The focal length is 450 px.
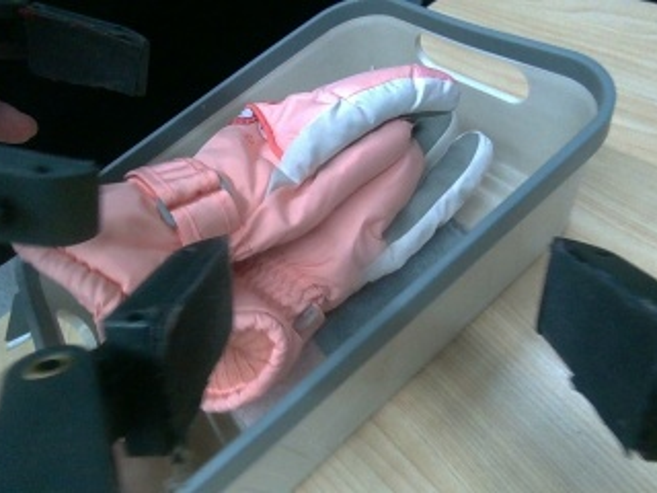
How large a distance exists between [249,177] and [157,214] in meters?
0.04

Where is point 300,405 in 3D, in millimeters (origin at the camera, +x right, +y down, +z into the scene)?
(-9, 53, 148)

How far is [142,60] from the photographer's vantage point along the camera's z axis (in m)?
0.18

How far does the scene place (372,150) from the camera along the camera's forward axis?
19.4 centimetres

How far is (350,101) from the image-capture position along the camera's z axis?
18.8 centimetres

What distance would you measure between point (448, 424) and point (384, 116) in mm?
145

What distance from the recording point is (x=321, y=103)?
7.44 inches

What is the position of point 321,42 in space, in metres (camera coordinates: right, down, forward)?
(-0.004, -0.134, 0.293)

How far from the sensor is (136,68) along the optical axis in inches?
7.03

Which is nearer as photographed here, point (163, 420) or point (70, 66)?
point (163, 420)

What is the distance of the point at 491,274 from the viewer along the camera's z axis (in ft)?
0.66

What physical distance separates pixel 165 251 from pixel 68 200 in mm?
44

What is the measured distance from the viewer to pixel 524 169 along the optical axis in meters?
0.26

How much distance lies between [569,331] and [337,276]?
0.367 ft

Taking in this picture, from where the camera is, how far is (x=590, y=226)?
0.24m

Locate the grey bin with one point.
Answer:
[565, 134]

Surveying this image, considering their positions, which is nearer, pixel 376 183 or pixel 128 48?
pixel 128 48

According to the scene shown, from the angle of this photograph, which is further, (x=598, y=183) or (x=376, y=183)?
(x=598, y=183)
